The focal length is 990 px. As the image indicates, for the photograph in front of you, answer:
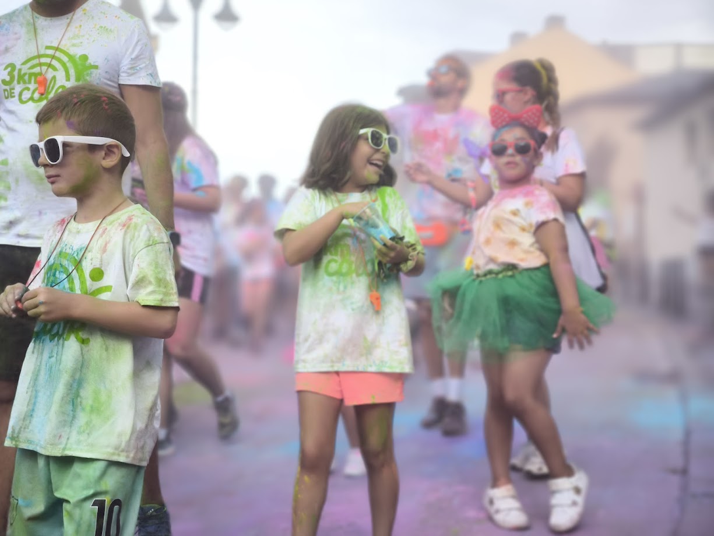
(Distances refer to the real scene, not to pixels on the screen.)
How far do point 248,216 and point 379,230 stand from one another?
28.8ft

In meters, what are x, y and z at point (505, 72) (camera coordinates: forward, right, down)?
(4.58, 0.69, -0.91)

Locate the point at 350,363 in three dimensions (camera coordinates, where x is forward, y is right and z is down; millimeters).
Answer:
(3254, -23, 313)

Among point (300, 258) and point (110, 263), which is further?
point (300, 258)

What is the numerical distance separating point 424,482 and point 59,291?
8.72ft

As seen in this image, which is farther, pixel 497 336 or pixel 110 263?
pixel 497 336

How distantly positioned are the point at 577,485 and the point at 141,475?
2063mm

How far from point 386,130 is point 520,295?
0.93 m

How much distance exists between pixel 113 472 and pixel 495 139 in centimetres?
233

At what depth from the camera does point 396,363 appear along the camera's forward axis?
328 cm

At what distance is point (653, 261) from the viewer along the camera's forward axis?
37031 millimetres

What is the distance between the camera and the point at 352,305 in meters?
3.29

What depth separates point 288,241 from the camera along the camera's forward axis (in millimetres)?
3342

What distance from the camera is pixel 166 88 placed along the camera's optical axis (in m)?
5.13

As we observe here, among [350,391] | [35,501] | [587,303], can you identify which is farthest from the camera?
[587,303]

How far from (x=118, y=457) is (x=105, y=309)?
0.36 m

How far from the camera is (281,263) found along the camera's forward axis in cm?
1430

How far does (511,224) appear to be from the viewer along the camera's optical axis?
13.2 ft

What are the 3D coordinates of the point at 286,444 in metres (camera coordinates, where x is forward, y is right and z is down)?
(5.49, -0.39, 0.98)

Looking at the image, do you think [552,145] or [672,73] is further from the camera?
[672,73]

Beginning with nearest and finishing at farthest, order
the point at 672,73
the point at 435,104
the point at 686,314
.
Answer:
1. the point at 435,104
2. the point at 686,314
3. the point at 672,73

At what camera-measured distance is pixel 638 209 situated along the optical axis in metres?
39.7

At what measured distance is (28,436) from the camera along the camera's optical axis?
2.47 m
